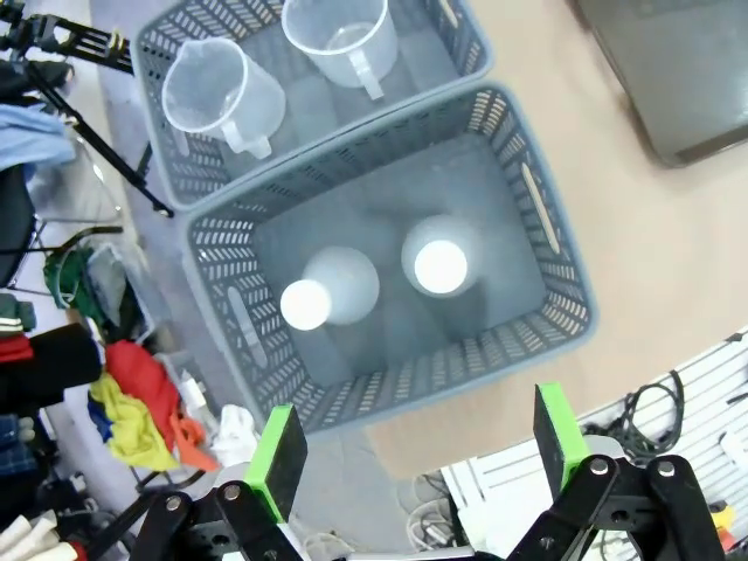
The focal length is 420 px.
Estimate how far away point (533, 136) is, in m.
0.297
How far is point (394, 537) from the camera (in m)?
1.474
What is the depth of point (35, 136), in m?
1.202
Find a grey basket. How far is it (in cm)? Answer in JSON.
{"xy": [458, 152], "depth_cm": 42.5}
